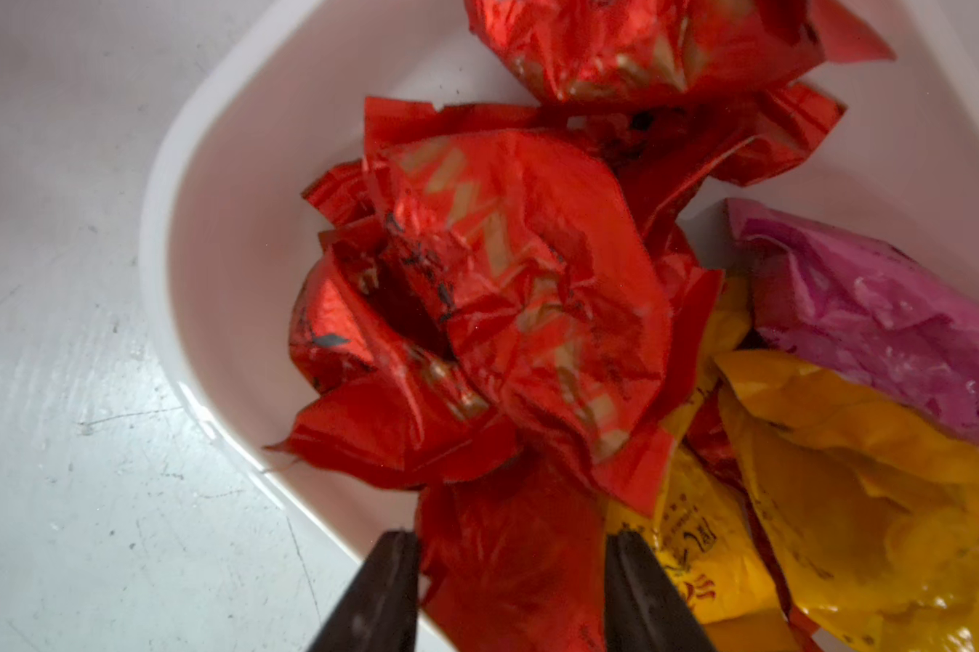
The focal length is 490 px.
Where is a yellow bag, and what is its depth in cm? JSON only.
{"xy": [890, 478], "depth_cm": 9.8}
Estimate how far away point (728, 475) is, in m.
0.136
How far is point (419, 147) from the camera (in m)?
0.095
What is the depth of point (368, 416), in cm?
10.0
